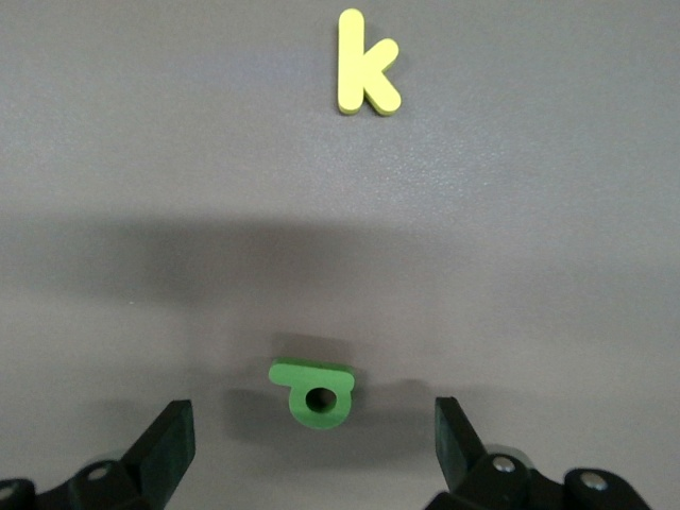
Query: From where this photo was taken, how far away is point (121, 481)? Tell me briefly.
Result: Estimated at 10 cm.
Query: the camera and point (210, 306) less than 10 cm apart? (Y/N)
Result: N
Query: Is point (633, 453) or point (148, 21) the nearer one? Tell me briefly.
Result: Point (148, 21).
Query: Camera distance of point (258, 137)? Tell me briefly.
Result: 15 cm, roughly.
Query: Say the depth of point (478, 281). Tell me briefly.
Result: Somewhere near 16 cm.
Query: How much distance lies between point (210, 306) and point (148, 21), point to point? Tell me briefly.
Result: I get 10 cm.
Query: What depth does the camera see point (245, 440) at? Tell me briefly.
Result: About 16 cm.
